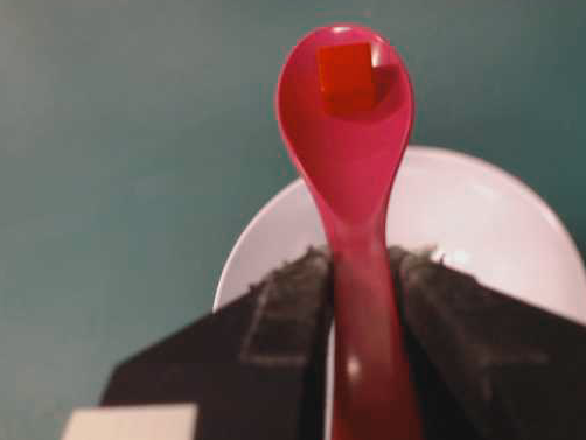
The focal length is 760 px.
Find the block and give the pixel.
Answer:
(347, 78)

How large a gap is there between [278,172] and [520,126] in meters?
0.138

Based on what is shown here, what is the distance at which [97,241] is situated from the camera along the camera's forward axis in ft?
1.458

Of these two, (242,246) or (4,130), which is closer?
(242,246)

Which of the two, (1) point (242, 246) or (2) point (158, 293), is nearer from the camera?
(1) point (242, 246)

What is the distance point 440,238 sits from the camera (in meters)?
0.367

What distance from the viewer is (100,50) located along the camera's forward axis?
525 mm

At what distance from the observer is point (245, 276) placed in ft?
1.133

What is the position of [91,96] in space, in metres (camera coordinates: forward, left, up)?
(0.505, 0.132, 0.081)

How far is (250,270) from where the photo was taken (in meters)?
0.348

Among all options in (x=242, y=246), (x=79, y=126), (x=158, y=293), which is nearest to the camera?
(x=242, y=246)

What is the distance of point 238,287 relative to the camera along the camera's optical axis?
339 mm

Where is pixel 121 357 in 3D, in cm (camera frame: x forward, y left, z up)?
(40.2, 9.1, -7.3)

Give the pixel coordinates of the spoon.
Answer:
[351,184]

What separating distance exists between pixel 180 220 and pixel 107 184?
0.188ft

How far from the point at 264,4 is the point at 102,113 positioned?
0.130 m

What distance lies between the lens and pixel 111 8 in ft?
1.788

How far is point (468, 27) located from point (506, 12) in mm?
25

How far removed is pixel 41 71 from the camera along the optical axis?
52.8 centimetres
